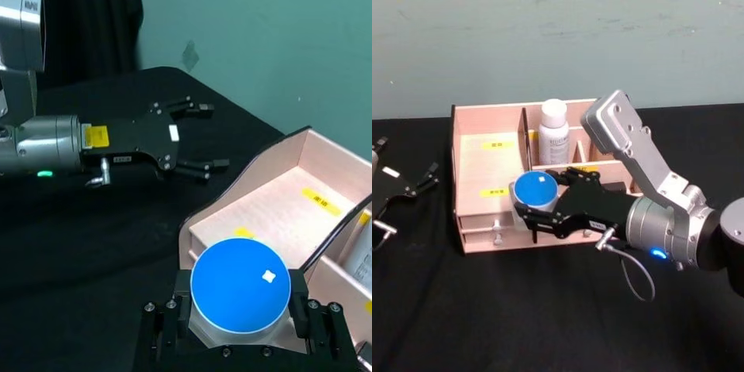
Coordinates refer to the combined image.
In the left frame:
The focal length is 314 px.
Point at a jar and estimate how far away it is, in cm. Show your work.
Location: (241, 287)
Edge pixels: (190, 292), (290, 292)
Span in pixels = 290 - 190 = 100 px
Real span ≈ 4.7 cm
Depth = focal length · real span / span in pixels = 314 · 4.7 / 100 = 14.8 cm
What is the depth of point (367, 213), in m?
0.28
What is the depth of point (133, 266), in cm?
36.3
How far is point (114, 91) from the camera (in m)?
0.69
